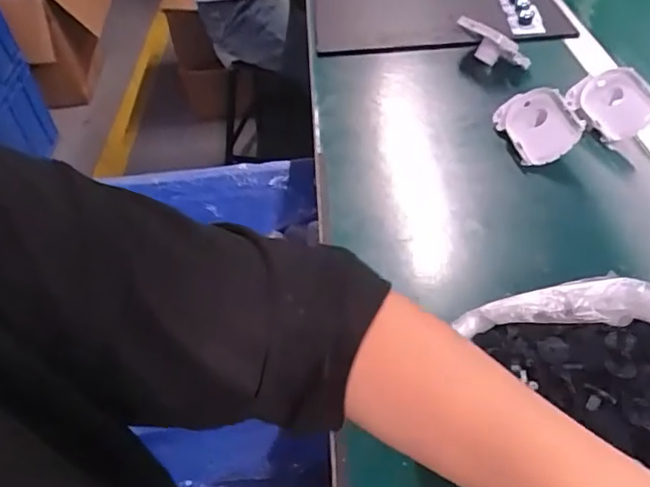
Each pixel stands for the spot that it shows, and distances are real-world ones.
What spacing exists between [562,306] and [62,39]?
68.29 inches

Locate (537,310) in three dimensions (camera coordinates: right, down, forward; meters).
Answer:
(0.139, 0.044, 0.357)

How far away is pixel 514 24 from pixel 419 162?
32.7cm

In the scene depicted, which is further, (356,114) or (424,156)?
(356,114)

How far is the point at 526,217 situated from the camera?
0.510 meters

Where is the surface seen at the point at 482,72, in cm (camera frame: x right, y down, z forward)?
(20.2, -21.9, 70.3)

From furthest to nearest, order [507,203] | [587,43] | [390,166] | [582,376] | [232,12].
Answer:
[232,12]
[587,43]
[390,166]
[507,203]
[582,376]

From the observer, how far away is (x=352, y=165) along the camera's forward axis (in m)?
0.594

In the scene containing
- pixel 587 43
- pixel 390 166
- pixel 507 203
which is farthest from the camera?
pixel 587 43

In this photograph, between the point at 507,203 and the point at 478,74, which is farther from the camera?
the point at 478,74

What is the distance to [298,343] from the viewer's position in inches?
11.22

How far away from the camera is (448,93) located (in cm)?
65.6

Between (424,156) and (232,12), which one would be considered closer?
(424,156)

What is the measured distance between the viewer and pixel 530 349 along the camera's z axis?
36.2cm

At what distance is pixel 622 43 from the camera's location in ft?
3.978

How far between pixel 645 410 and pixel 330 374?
0.198 metres

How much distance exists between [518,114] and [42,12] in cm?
156.4

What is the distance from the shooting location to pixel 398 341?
0.291 m

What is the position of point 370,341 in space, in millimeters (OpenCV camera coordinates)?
(24, 52, 292)

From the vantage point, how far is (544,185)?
1.762 ft

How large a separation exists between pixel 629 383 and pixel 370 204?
0.283 metres

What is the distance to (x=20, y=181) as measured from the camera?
213mm

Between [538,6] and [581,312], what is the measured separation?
1.845 ft
